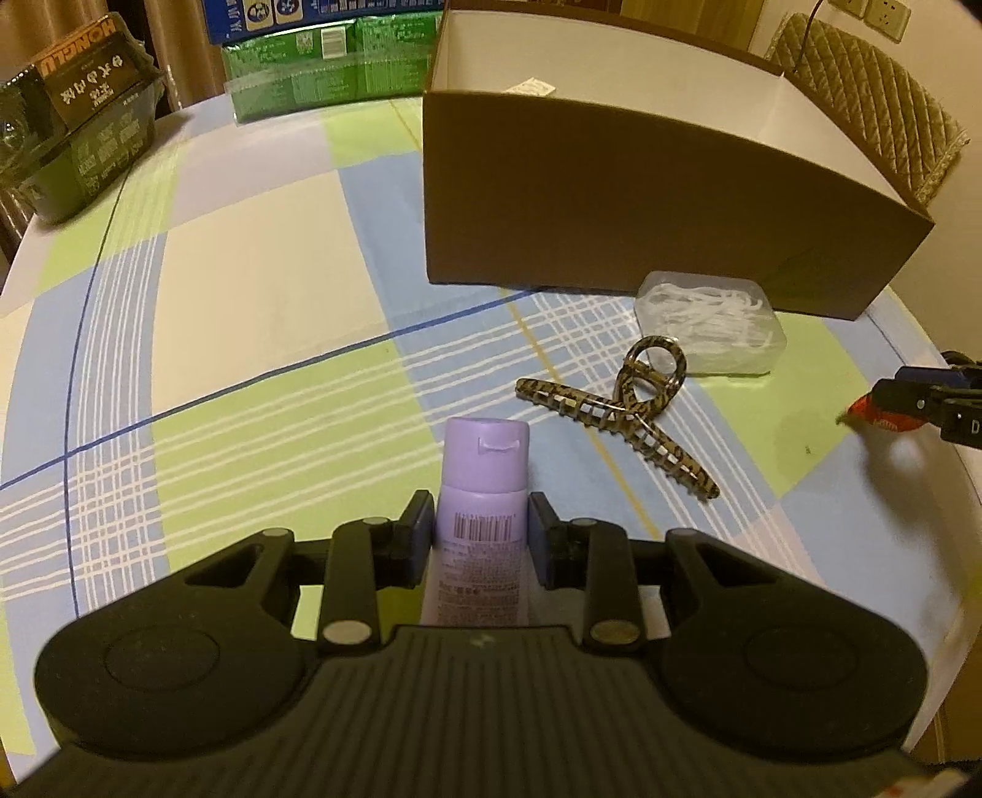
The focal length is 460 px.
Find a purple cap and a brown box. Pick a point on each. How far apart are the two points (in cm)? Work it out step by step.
Purple cap: at (485, 453), depth ~ 13.9 cm
Brown box: at (673, 151), depth ~ 17.8 cm
Difference in the image plane ~ 15.7 cm
Depth difference = 17.8 - 13.9 = 3.9 cm
Distance = sqrt(difference in the image plane**2 + depth difference**2) = sqrt(15.7**2 + 3.9**2) = 16.2 cm
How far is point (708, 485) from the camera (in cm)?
19.2
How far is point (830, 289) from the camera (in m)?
0.253
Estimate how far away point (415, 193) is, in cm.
31.0
